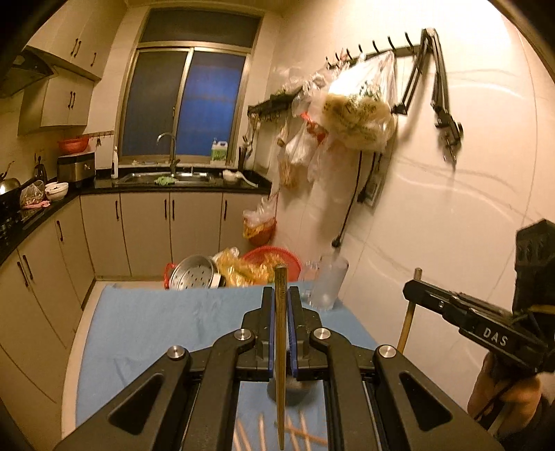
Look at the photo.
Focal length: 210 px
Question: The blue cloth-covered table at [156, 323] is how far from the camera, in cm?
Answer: 41.1 cm

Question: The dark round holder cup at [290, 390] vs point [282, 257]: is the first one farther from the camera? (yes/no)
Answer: no

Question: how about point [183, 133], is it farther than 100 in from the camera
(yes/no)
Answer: no

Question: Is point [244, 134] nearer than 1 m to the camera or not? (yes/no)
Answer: no

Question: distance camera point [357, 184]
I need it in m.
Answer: 0.696 m

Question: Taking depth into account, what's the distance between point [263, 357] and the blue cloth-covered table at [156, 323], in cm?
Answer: 46.3 cm

